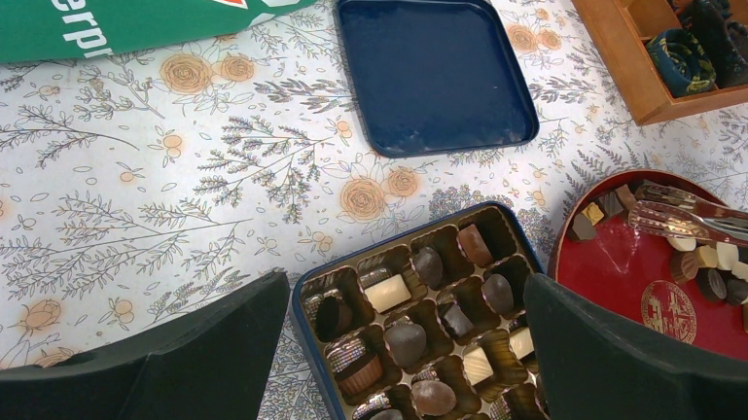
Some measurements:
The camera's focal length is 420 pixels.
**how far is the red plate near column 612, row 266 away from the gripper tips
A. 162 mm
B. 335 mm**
B

